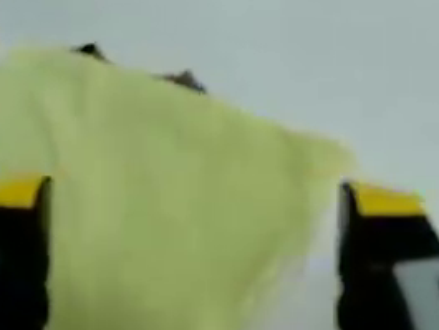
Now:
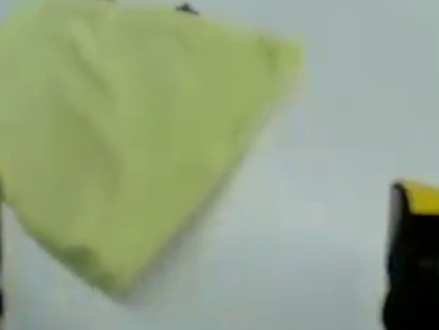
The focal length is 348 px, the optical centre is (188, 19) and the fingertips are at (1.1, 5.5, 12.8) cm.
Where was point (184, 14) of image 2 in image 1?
[186, 90]
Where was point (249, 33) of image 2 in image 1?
[269, 125]
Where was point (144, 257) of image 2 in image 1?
out of view
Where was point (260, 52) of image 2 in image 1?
[286, 152]
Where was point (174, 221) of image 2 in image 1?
out of view
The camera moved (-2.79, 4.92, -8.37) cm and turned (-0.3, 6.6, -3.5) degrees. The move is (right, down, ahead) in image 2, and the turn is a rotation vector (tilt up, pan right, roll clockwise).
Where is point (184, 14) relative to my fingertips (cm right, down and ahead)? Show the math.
Same point in image 1: (186, 90)
Lens distortion: small
With the camera's turn undone = (186, 90) rotated by (0.3, -6.6, 3.5) degrees = (141, 87)
Parallax in y = 87 − 14 = 73 px
Pixels from centre = 87 − 19 = 68 px
Depth = (focal length × move down − pixels from centre × move ahead) / parallax = (348 × 4.92 − 68 × (-8.37)) / 73 = (1712.16 − (-569.16)) / 73 = 2281.32 / 73 = 31.3 cm
Right of the camera = (x − centre x) × depth / focal length = (184 − 188) × 31.3 / 348 = -0.4 cm
Down from the camera = (y − centre y) × depth / focal length = (14 − 19) × 31.3 / 348 = -0.4 cm
From the fingertips = (right, down, depth) − fingertips = (-0.4, -0.4, 31.3) − (1.1, 5.5, 12.8) = (-1.5, -5.9, 18.5) cm
Between the fingers? no
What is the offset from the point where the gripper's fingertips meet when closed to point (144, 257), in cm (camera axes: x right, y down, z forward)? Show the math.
Same point in image 1: out of view, so can't triangulate
Estimated depth ≈ 14.0 cm
Right of the camera ≈ -2.1 cm
Down from the camera ≈ 11.6 cm
From the fingertips = (right, down, depth) − fingertips = (-2.1, 11.6, 14.0) − (1.1, 5.5, 12.8) = (-3.2, 6.1, 1.2) cm
Between the fingers? no
